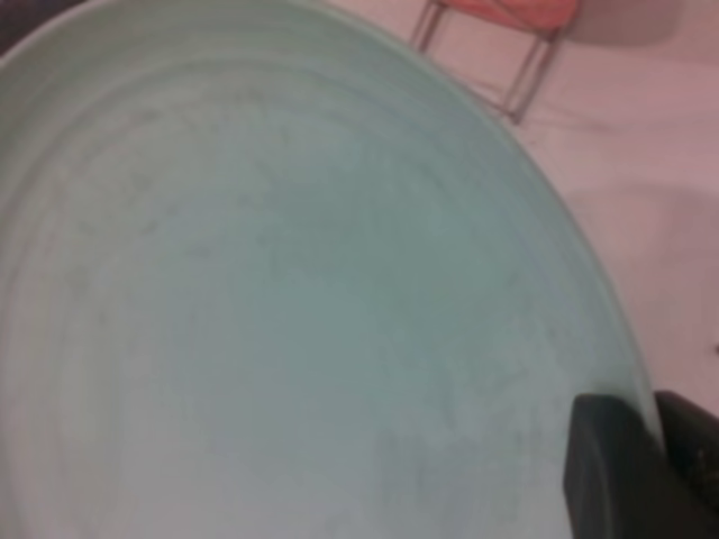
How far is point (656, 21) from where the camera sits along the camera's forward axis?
0.280 m

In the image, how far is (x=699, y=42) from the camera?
10.45 inches

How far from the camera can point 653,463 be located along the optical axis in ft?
0.324

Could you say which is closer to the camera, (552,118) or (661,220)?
(661,220)

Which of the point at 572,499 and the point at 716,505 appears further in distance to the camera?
the point at 572,499

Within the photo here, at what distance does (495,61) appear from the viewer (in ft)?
1.107

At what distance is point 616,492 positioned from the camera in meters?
0.094

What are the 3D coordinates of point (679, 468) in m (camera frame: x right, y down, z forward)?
(0.048, 0.028, 0.101)

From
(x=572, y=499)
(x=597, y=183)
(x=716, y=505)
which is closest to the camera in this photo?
(x=716, y=505)

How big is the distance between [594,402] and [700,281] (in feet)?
0.501

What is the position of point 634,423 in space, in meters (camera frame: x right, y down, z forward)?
(0.045, 0.024, 0.111)

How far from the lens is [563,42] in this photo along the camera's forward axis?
0.311 meters

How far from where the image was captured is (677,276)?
253 mm

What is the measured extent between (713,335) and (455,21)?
210 mm

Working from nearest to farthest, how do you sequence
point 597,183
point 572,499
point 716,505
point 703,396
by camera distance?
point 716,505
point 572,499
point 703,396
point 597,183

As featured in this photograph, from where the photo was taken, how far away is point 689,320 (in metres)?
0.247

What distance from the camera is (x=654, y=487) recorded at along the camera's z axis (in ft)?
0.306

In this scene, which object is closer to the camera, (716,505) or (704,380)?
(716,505)

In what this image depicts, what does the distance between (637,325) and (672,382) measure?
0.025m

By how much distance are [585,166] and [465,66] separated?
0.311ft

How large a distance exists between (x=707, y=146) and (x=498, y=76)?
11.1cm

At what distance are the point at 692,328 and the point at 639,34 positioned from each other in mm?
125

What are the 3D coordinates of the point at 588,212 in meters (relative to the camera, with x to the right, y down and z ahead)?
(0.097, -0.026, 0.285)
